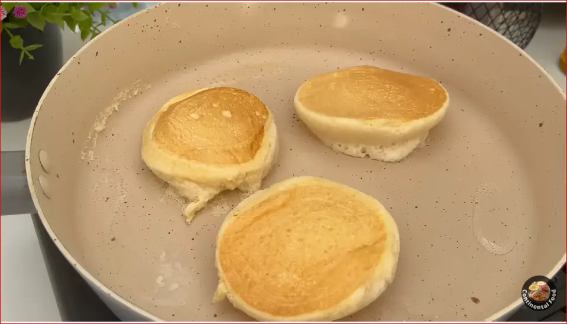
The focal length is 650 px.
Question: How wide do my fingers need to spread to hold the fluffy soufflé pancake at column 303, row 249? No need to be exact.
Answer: 9 cm

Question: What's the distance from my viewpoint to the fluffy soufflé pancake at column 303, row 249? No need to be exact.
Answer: 33 cm

